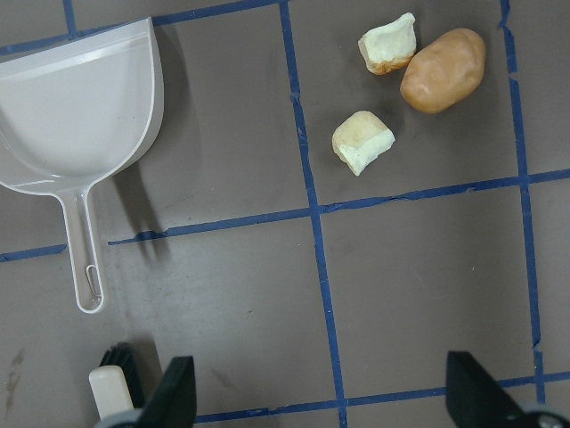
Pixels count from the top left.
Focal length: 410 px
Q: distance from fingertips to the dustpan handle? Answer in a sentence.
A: The distance from the fingertips to the dustpan handle is 0.346 m.
